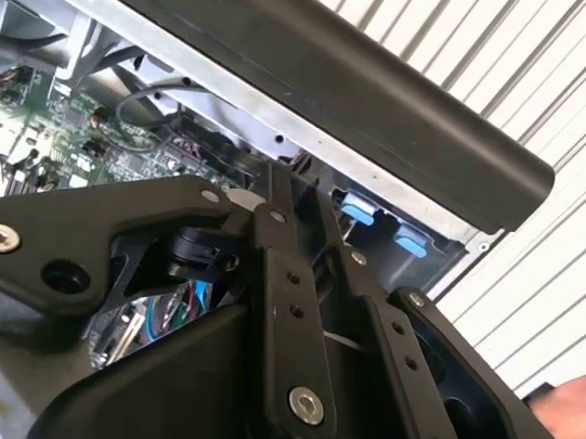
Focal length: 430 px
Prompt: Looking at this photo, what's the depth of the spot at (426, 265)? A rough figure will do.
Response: 9 inches.

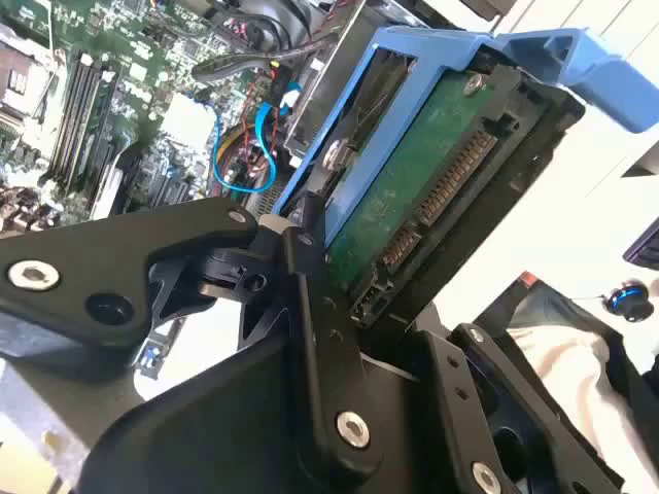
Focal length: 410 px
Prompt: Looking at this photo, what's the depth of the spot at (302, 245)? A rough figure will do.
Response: 4 inches.

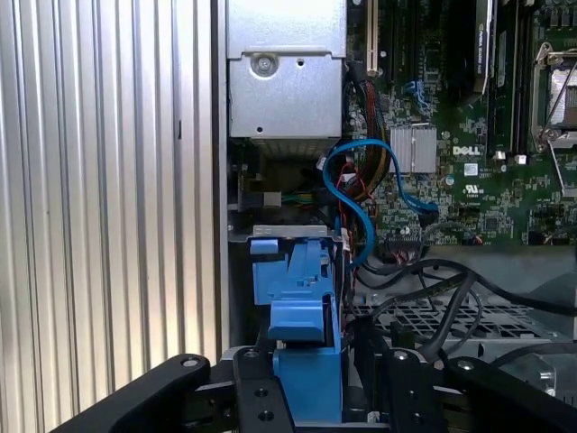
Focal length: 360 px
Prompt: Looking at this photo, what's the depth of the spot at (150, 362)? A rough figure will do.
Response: 15 inches.

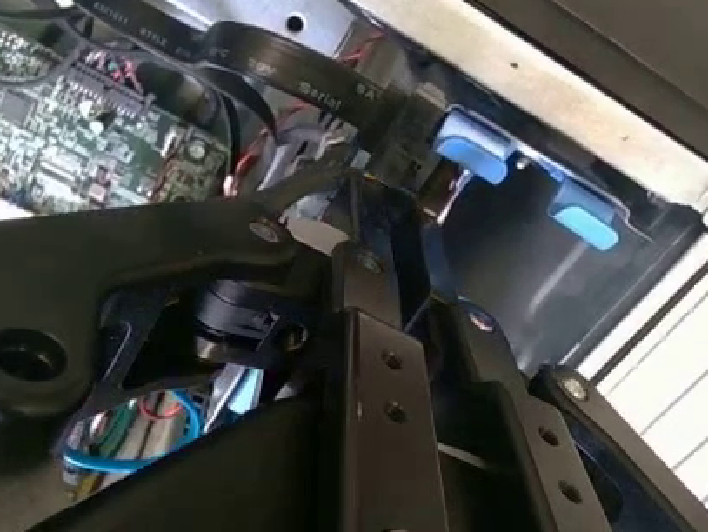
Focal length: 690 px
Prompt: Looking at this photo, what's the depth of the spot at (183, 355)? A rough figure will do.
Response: 4 inches.

